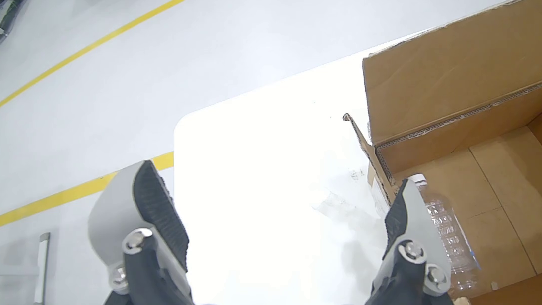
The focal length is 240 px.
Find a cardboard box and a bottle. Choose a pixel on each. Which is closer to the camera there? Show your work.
Cardboard box: at (492, 104), depth ~ 27.7 cm
Bottle: at (466, 268), depth ~ 35.6 cm
Comparison: 27.7 < 35.6
Closer: cardboard box
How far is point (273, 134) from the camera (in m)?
0.533
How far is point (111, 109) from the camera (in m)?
1.678
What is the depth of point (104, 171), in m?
1.493
